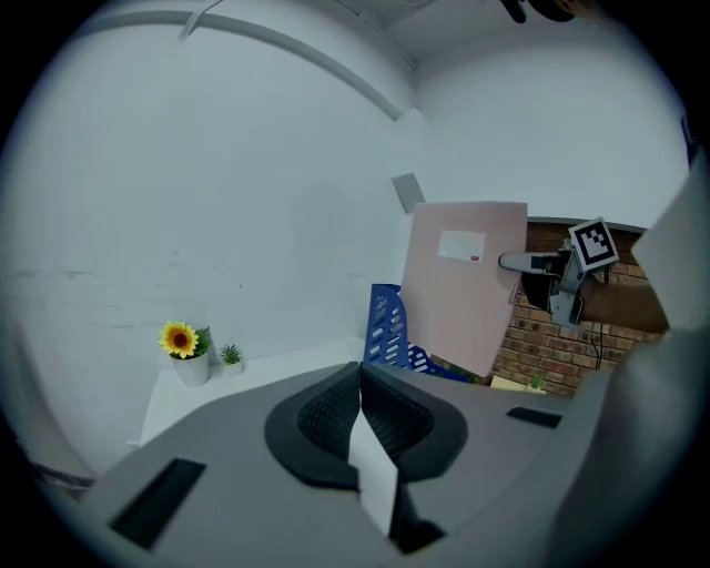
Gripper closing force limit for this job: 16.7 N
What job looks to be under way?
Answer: A pink folder seems to be being put into or taken out of the blue holder.
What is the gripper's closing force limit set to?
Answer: 16.7 N
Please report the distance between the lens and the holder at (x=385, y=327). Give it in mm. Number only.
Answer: 383
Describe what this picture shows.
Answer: A fisheye view past a gripper's dark jaws shows a pale pink folder held up by another gripper beside a blue perforated holder, with potted plants on a white surface and a brick-patterned wall behind.
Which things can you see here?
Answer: A pink folder, a blue perforated holder, a sunflower in a white pot, a small green potted plant, grippers, a black-and-white square marker and a brick-patterned wall.
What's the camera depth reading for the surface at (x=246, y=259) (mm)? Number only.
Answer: 460
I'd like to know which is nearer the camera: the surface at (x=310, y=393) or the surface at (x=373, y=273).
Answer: surface at (x=310, y=393)
